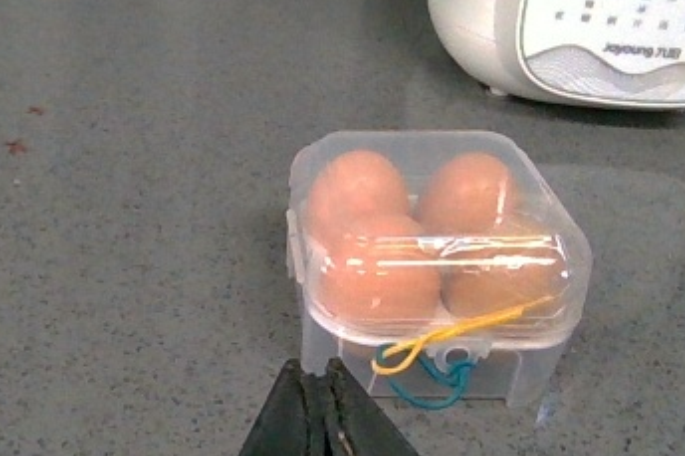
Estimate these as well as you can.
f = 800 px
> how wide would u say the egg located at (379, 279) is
3.9cm
